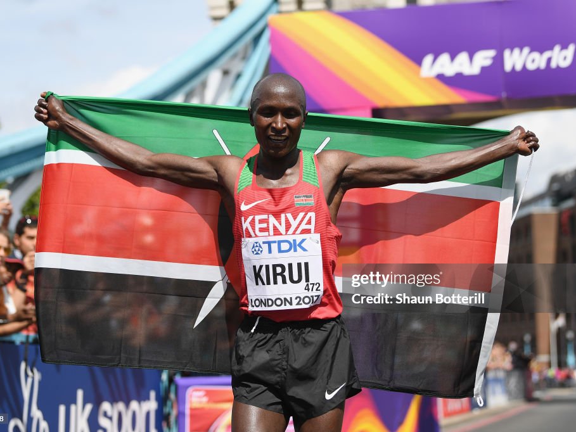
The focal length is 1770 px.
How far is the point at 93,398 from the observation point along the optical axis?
1451 cm

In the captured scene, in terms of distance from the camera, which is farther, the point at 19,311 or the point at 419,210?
the point at 19,311

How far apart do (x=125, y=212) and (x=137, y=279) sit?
414 mm

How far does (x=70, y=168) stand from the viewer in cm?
1049

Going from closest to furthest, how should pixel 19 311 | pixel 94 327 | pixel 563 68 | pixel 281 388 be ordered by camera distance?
1. pixel 281 388
2. pixel 94 327
3. pixel 19 311
4. pixel 563 68

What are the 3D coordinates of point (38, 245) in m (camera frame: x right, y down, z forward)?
(-1.48, 0.17, 10.47)

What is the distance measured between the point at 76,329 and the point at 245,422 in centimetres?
255

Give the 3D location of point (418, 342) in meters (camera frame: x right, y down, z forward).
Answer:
(0.81, 0.78, 10.95)

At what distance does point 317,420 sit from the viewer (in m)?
8.16

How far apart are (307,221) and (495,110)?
1261 centimetres

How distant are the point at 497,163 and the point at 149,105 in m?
2.27

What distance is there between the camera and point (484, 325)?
36.6 ft

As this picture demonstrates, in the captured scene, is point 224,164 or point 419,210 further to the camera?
point 419,210

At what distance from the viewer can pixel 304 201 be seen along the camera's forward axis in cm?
846

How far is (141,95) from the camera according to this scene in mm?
23959

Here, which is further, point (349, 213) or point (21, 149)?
point (21, 149)

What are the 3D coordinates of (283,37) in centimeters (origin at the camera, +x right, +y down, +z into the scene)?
(-5, -213, 2103)

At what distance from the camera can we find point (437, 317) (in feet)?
36.4

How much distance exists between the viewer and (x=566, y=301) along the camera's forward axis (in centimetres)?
1210

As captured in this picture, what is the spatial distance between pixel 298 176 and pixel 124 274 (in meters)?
2.25

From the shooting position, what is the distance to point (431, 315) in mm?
11067

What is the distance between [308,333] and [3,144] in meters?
14.3

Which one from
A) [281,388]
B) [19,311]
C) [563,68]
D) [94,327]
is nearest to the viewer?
[281,388]
